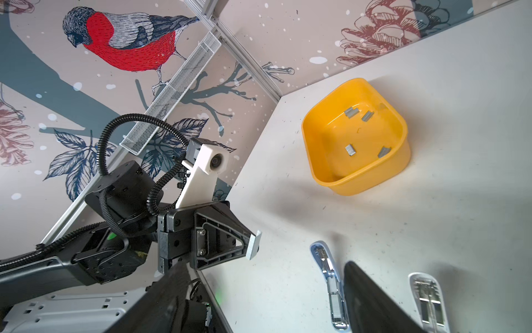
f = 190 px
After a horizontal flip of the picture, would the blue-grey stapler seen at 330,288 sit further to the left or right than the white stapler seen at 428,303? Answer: Right
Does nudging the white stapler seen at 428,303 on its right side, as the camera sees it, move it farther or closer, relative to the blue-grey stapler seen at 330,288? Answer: Closer
